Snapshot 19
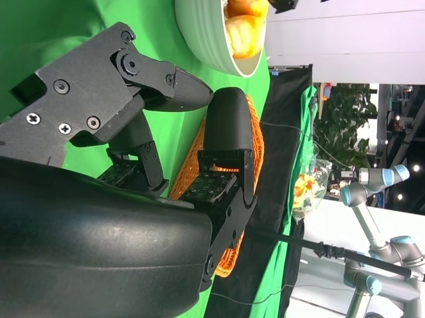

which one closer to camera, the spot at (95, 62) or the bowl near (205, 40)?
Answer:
the spot at (95, 62)
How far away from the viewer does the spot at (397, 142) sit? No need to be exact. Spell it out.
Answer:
two hundred twenty-four inches
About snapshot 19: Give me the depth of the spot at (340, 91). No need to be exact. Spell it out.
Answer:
one hundred sixty-eight inches
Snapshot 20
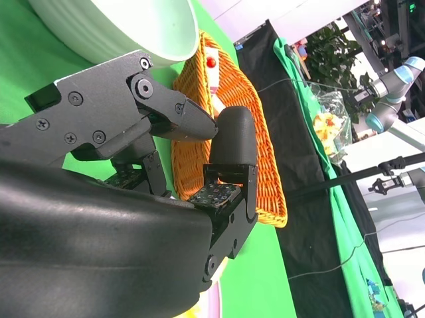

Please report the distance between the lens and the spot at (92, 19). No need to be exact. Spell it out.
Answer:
eight inches
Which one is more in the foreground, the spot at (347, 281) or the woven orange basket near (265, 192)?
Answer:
the woven orange basket near (265, 192)
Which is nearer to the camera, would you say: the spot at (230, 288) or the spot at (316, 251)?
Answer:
the spot at (230, 288)
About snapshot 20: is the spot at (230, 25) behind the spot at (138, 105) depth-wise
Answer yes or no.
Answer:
yes
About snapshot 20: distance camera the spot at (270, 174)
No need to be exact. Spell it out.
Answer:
seventeen inches
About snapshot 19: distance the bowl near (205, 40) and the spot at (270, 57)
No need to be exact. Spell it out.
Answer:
one hundred two inches
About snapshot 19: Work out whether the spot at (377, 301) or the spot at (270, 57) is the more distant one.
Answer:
the spot at (270, 57)
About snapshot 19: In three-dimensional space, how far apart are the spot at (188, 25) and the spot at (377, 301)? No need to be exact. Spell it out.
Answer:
sixty-nine inches
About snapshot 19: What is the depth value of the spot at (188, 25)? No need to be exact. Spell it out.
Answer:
thirteen inches
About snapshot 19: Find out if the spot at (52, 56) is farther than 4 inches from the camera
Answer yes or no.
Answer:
yes
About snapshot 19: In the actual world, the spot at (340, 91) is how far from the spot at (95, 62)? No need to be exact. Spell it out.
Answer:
one hundred eighty-nine inches
